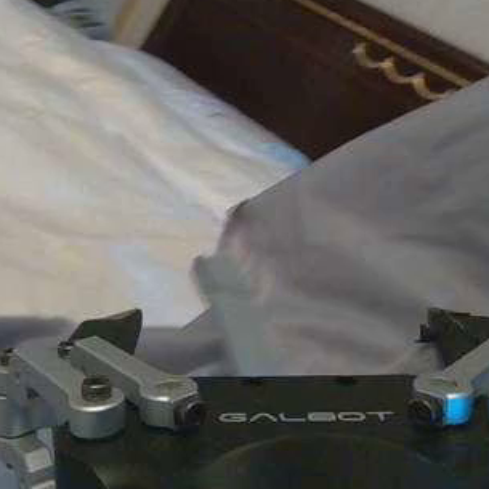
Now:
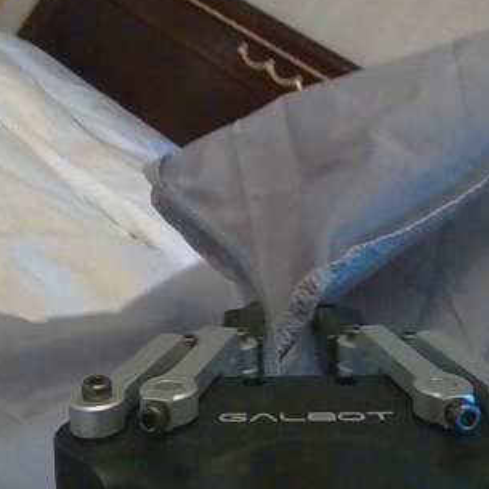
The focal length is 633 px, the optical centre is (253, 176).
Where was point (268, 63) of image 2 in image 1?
[387, 62]
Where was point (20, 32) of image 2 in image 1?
[144, 45]
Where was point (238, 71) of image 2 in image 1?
[356, 71]
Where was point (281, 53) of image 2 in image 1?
[400, 51]
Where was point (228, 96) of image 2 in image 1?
[345, 98]
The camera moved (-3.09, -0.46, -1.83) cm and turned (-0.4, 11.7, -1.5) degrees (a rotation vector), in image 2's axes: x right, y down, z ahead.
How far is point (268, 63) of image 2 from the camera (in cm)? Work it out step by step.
Same point in image 1: (387, 62)
Lens distortion: small
Corrected for the turn = (387, 62) rotated by (0.4, -11.7, 1.5) degrees = (259, 62)
Shift in x = 259 - 268 = -9 px, too small to triangulate
Depth ≈ 200.6 cm
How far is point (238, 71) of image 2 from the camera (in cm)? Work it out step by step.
Same point in image 1: (356, 71)
Lens distortion: small
Corrected for the turn = (356, 71) rotated by (0.4, -11.7, 1.5) degrees = (229, 69)
Shift in x = 229 - 238 = -9 px, too small to triangulate
Depth ≈ 203.1 cm
